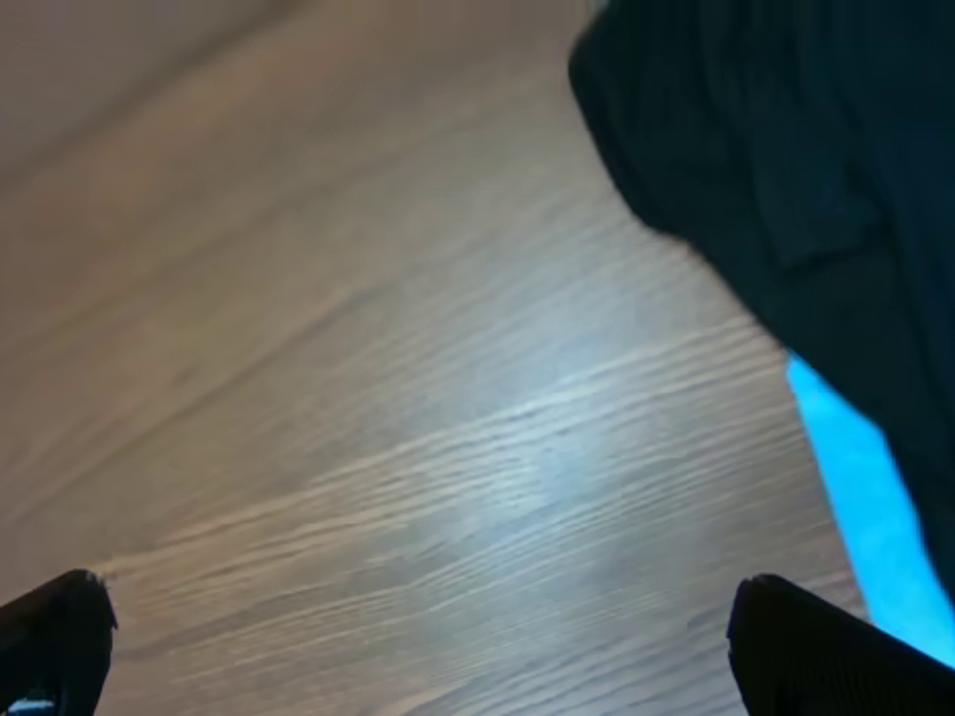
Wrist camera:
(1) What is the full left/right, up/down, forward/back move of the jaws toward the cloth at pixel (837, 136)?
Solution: 24.4 centimetres right, 3.3 centimetres up and 33.8 centimetres forward
